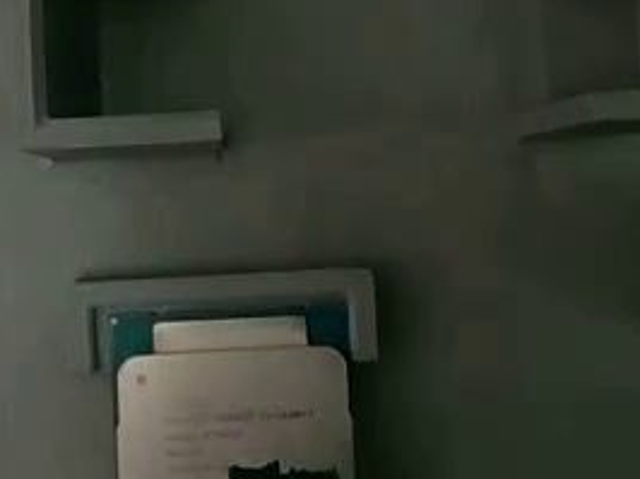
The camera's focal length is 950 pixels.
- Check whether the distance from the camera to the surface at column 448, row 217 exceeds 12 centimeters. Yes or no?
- Yes
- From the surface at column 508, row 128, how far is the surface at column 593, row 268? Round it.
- 3 centimeters
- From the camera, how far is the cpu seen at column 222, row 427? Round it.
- 18 centimeters
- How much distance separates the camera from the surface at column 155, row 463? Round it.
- 18 centimeters
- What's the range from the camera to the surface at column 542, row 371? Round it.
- 20 centimeters
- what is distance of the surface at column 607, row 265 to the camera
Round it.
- 20 centimeters
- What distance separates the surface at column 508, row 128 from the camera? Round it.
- 20 centimeters
